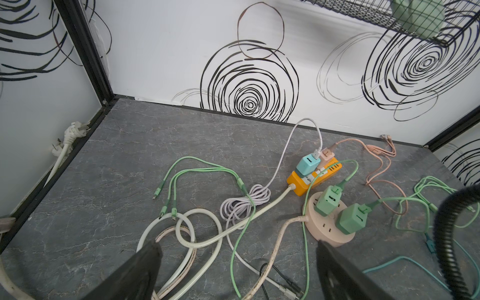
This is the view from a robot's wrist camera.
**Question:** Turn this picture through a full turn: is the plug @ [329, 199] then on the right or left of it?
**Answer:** Right

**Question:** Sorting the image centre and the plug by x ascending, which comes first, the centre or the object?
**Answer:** The centre

